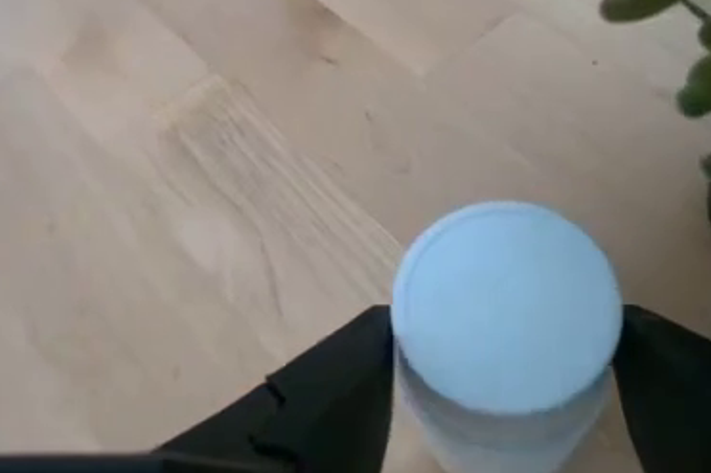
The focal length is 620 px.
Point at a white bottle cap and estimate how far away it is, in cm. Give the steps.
Pixel: (504, 290)
Endpoints: (391, 307), (621, 307)
Size in the image = 621 - 391 = 230 px
True size ~ 3.6 cm
Depth = focal length * true size / size in the image = 620 * 3.6 / 230 = 9.7 cm
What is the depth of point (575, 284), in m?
0.097
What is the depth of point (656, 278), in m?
0.176
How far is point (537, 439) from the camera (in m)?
0.105
